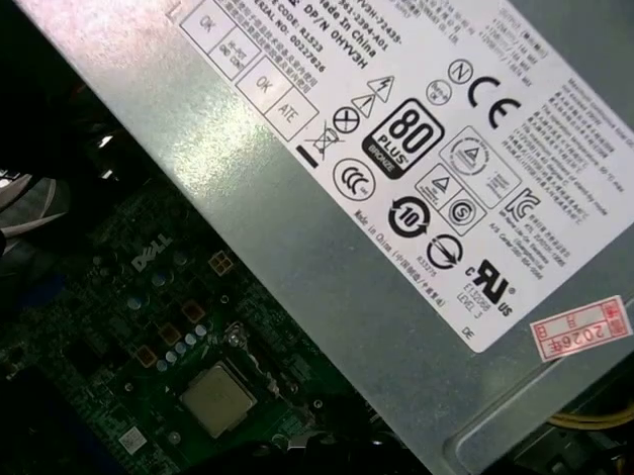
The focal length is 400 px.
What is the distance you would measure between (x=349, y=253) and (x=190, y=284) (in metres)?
0.169

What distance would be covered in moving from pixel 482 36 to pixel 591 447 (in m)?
0.233

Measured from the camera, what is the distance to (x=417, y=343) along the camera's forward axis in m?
0.068

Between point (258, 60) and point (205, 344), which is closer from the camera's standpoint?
point (258, 60)

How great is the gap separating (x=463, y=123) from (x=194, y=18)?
0.164 feet

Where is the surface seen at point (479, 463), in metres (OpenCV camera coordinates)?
(0.028, 0.039, 0.068)

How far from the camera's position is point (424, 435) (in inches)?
2.69

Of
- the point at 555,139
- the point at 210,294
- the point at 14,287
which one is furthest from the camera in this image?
the point at 210,294

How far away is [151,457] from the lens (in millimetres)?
223

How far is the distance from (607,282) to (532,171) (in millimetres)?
22

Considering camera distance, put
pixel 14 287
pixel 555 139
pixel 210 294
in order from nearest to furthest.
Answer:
pixel 555 139 → pixel 14 287 → pixel 210 294

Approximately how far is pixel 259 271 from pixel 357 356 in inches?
0.89

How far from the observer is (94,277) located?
223 mm

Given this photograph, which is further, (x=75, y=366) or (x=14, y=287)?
(x=75, y=366)

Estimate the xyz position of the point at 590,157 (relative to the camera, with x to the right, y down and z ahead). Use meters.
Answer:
(0.045, -0.013, 0.065)

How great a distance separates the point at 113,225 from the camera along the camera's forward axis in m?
0.221

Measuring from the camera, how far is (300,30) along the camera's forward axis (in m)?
0.068

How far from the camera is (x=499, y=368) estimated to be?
6.7 cm

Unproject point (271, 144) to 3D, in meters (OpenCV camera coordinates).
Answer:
(-0.008, -0.016, 0.069)

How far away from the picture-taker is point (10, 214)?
0.168 meters

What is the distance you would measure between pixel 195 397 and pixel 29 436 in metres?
0.081

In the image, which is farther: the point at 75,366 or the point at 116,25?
the point at 75,366

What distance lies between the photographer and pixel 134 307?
0.219m
